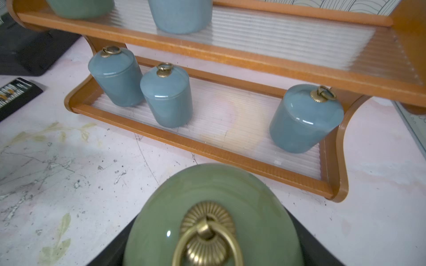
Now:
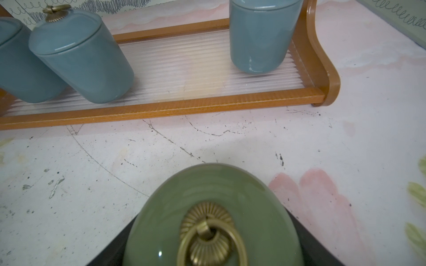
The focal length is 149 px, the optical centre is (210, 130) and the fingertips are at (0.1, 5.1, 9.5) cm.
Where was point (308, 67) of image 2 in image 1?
[328, 162]
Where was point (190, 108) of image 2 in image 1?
[228, 160]
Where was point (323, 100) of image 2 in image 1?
[331, 197]
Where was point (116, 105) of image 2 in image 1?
[173, 131]
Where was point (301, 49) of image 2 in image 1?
[328, 145]
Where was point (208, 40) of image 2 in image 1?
[255, 100]
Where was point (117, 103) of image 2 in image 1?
[173, 129]
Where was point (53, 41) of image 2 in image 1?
[155, 89]
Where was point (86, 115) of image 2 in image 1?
[153, 134]
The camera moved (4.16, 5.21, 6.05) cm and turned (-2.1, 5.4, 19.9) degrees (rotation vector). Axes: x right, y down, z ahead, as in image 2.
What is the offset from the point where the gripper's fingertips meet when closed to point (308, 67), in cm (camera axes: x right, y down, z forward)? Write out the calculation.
Match in image 1: (328, 162)
Lens distortion: small, but non-square pixels can throw off triangulation
Estimated depth ≈ 19.0 cm
Right of the camera ≈ 12.4 cm
Down from the camera ≈ -7.5 cm
From the fingertips = (right, down, depth) - fingertips = (12.4, -7.5, 19.0) - (0.1, 5.1, 9.5) = (12.3, -12.6, 9.5) cm
Between the fingers? no
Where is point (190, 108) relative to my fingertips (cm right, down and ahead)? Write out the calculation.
Match in image 1: (228, 160)
Lens distortion: small, but non-square pixels can throw off triangulation
Estimated depth ≈ 17.7 cm
Right of the camera ≈ -2.5 cm
Down from the camera ≈ -2.4 cm
From the fingertips = (right, down, depth) - fingertips = (-2.5, -2.4, 17.7) - (0.1, 5.1, 9.5) = (-2.6, -7.5, 8.2) cm
Between the fingers? no
